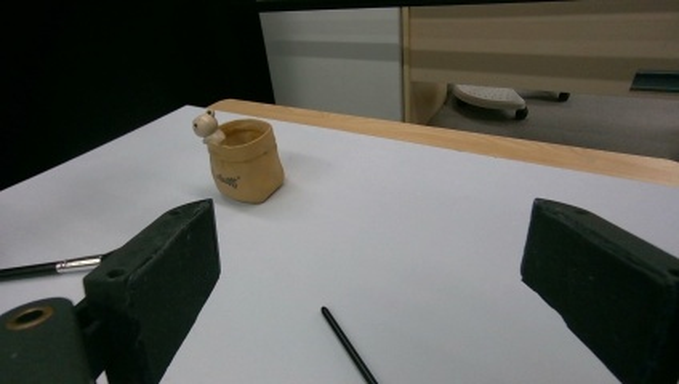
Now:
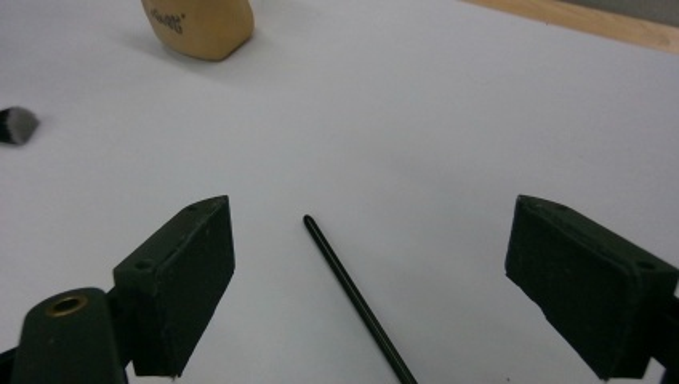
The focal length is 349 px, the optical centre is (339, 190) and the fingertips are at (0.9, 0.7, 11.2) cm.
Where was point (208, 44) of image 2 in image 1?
[254, 192]
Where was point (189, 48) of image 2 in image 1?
[241, 196]
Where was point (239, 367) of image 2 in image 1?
out of view
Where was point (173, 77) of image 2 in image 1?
[229, 216]
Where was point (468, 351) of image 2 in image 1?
out of view
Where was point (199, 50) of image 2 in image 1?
[247, 197]
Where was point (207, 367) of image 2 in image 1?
out of view
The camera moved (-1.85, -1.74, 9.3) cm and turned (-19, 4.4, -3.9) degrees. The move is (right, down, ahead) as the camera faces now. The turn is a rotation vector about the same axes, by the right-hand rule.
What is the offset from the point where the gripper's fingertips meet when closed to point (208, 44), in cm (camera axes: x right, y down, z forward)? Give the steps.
Same point in image 1: (254, 192)
Lens distortion: small, but the parallax is too slight for a reliable depth
Depth: about 26.8 cm
Right of the camera: about -10.1 cm
Down from the camera: about -11.4 cm
Offset = (right, down, depth) - fingertips = (-10.1, -11.4, 26.8) - (0.9, 0.7, 11.2) = (-11.0, -12.1, 15.6) cm
If I closed now, would that point be between the fingertips? no
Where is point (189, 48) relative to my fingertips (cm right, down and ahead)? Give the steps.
Same point in image 1: (241, 196)
Lens distortion: small
Corrected for the turn = (241, 196) rotated by (19, -4.4, 3.9) degrees = (209, 67)
Disparity in x = 209 - 189 = 20 px
Pixels from centre = 209 - 339 = -130 px
Depth = (focal length * move right - pixels from centre * move ahead) / disparity = (349 * (-1.85) - (-130) * 9.3) / 20 = (-645.65 - (-1209)) / 20 = 563.35 / 20 = 28.2 cm
Right of the camera = (x - centre x) * depth / focal length = (189 - 339) * 28.2 / 349 = -12.1 cm
Down from the camera = (y - centre y) * depth / focal length = (48 - 190) * 28.2 / 349 = -11.5 cm
Offset = (right, down, depth) - fingertips = (-12.1, -11.5, 28.2) - (0.9, 0.7, 11.2) = (-13.0, -12.2, 17.0) cm
If I closed now, would that point be between the fingertips? no
